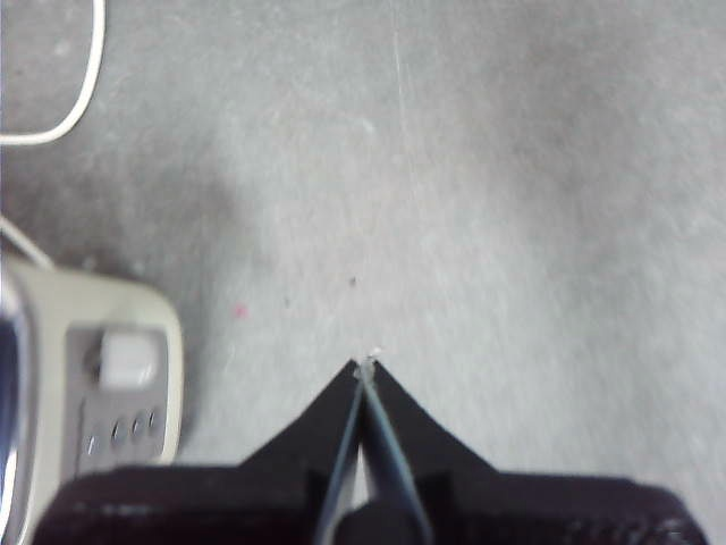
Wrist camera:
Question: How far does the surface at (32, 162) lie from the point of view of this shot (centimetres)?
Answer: 41.3 cm

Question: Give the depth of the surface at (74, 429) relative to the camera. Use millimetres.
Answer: 243 mm

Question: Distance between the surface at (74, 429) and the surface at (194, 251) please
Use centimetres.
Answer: 17.8 cm

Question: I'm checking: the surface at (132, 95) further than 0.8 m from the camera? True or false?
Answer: False

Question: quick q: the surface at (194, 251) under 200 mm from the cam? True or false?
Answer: False

